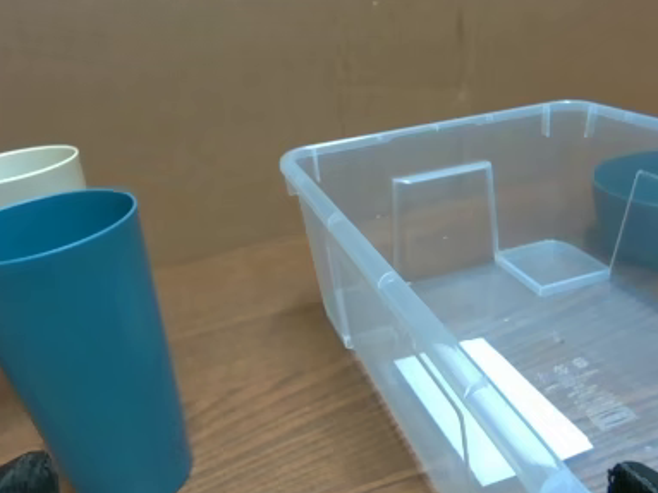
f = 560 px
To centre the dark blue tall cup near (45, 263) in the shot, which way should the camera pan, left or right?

Left

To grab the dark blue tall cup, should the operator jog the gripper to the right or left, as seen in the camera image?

Left

